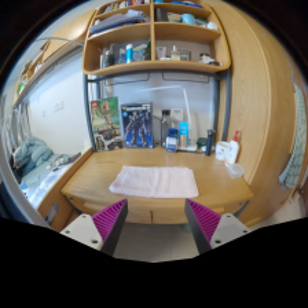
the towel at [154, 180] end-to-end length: 36.2 cm
